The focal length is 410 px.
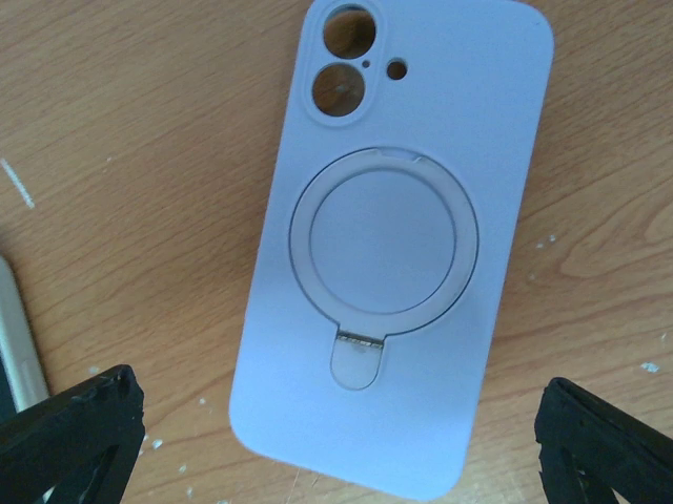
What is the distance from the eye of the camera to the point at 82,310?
154 millimetres

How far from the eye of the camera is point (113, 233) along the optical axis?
15.3 cm

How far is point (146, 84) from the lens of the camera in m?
0.152

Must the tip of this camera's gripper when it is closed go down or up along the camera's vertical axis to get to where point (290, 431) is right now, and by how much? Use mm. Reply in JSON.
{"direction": "down", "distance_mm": 25}

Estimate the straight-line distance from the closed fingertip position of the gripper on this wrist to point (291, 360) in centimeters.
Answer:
3.8

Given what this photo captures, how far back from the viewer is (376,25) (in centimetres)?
12.5

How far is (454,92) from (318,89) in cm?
4.7

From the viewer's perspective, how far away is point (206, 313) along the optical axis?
14.7 centimetres

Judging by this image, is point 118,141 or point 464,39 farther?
point 118,141

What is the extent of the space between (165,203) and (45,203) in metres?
0.051

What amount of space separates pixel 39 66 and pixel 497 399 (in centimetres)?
20.8

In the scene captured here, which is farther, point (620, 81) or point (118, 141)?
point (118, 141)

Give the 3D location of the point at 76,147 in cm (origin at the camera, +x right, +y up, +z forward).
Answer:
(-9.9, 3.9, 15.6)

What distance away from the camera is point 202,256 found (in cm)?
14.7

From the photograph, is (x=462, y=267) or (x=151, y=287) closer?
(x=462, y=267)

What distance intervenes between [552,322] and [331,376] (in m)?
0.071

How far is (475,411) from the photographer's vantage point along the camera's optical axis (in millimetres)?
122

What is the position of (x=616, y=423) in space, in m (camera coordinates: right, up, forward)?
(0.048, -0.029, 0.069)

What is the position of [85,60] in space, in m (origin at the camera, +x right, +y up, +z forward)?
(-0.096, 0.073, 0.156)

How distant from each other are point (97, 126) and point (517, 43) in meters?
0.149

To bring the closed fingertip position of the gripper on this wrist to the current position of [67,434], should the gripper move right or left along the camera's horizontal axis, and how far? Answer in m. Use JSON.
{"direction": "left", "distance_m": 0.049}

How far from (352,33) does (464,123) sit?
52 mm

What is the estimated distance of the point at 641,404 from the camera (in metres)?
0.124

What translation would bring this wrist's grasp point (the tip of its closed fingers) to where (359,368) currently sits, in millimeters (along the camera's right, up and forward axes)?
(6, -4, 31)

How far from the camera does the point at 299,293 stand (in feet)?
0.426
